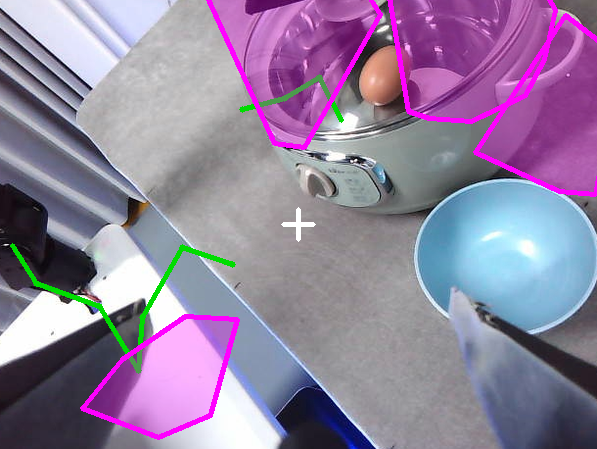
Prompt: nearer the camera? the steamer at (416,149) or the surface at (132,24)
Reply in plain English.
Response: Looking at the steamer at (416,149) and the surface at (132,24), what sits nearer the lens is the steamer at (416,149).

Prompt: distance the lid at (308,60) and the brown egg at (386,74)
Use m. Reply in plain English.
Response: The segment joining the lid at (308,60) and the brown egg at (386,74) has a length of 0.094 metres.

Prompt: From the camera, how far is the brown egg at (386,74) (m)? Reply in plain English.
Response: From the lens, the brown egg at (386,74) is about 0.394 metres away.

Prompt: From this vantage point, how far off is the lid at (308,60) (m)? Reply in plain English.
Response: The z-distance from the camera to the lid at (308,60) is 0.451 metres.

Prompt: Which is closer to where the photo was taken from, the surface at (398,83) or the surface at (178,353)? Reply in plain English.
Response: In the depth comparison of the surface at (398,83) and the surface at (178,353), the closer one is the surface at (398,83).

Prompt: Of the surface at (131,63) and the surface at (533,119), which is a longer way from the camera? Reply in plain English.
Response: Looking at the surface at (131,63) and the surface at (533,119), the one further back is the surface at (131,63).

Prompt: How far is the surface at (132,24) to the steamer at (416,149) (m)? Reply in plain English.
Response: A straight line from the surface at (132,24) to the steamer at (416,149) would be 1.310 metres long.

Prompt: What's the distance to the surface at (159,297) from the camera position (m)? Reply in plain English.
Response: Seen from the camera, the surface at (159,297) lies at a depth of 0.516 metres.

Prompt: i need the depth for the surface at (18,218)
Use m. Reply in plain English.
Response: The surface at (18,218) appears at a camera distance of 0.451 metres.

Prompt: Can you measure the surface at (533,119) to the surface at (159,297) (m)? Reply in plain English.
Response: The distance of the surface at (533,119) from the surface at (159,297) is about 0.422 metres.

